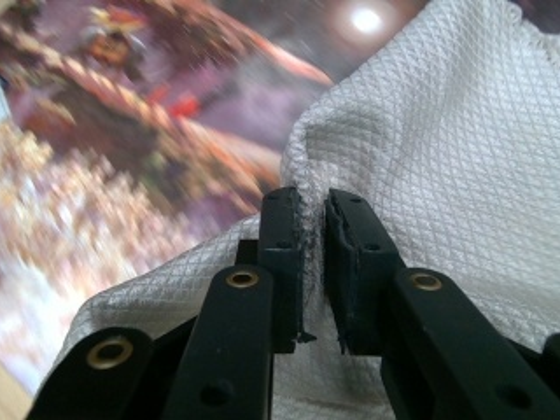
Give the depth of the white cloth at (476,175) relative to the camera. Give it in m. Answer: Roughly 0.100 m.
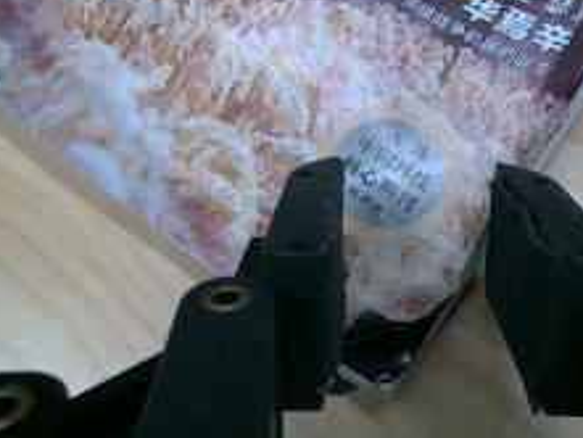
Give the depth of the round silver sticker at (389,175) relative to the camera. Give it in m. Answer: Roughly 0.100 m.
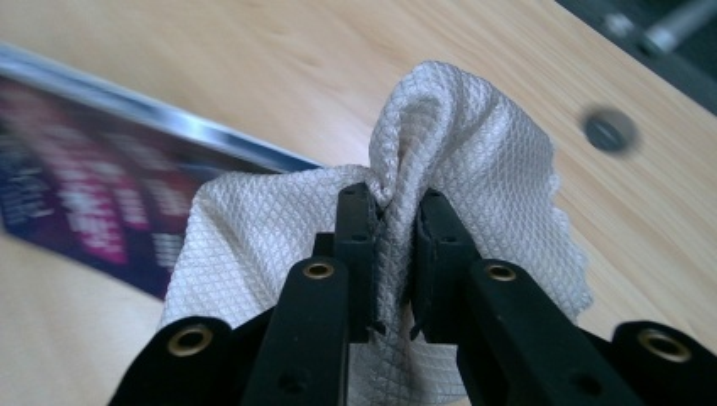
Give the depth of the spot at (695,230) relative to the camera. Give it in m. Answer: Roughly 0.276 m.
